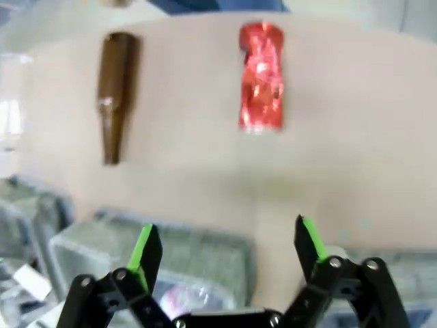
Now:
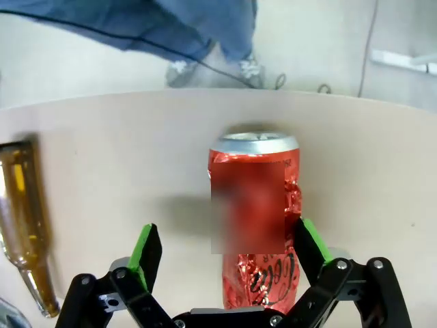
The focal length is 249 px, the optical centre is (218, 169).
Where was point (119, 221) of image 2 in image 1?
[188, 82]
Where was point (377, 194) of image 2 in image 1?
[346, 71]
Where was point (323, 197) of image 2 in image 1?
[310, 68]
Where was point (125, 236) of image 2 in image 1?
[190, 92]
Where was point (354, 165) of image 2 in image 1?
[328, 52]
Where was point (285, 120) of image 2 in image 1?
[287, 28]
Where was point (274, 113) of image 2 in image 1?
[282, 24]
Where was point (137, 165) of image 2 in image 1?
[206, 49]
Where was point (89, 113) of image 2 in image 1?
[181, 24]
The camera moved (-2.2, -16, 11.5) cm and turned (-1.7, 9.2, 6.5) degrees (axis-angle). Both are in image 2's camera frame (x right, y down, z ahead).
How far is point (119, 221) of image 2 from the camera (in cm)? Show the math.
Same point in image 1: (188, 82)
Lens distortion: too large to triangulate
Depth by eye ≈ 19.1 cm
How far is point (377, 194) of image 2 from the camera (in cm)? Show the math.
Same point in image 1: (346, 71)
Lens distortion: too large to triangulate
Depth by eye ≈ 16.1 cm
